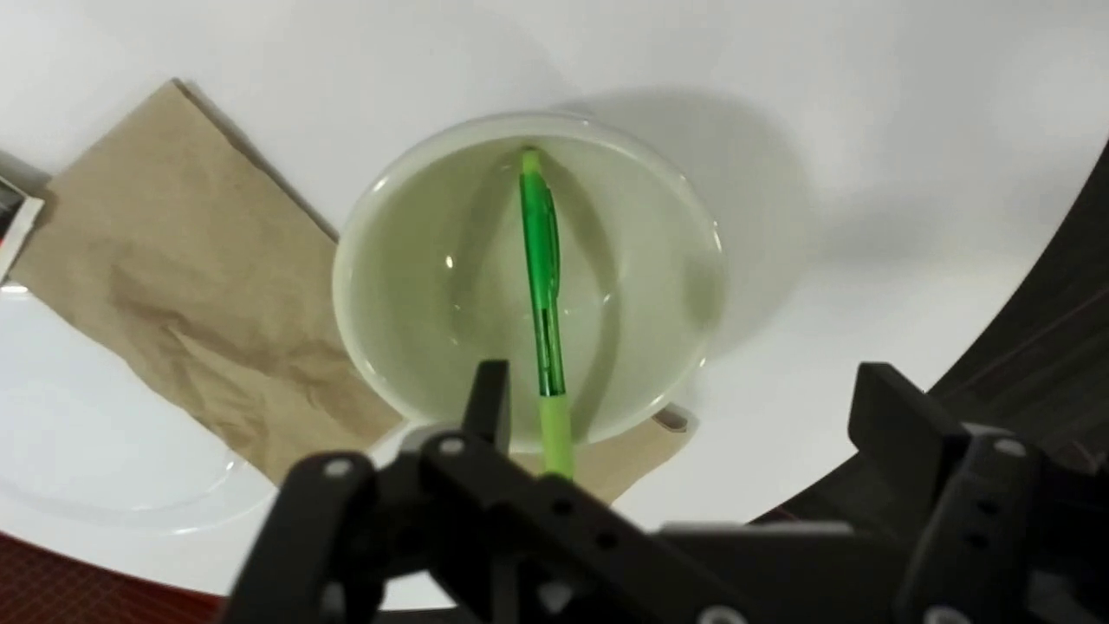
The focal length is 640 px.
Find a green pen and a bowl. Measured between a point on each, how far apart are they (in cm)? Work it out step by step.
Green pen: at (537, 202), depth ~ 23.6 cm
Bowl: at (429, 280), depth ~ 25.4 cm
Gap across the image ~ 5.2 cm
Depth gap = 25.4 - 23.6 = 1.8 cm
Total distance = sqrt(gap across the image**2 + depth gap**2) = sqrt(5.2**2 + 1.8**2) = 5.5 cm
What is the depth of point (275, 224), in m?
0.251
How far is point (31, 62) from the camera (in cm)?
21.9
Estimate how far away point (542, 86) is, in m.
0.236
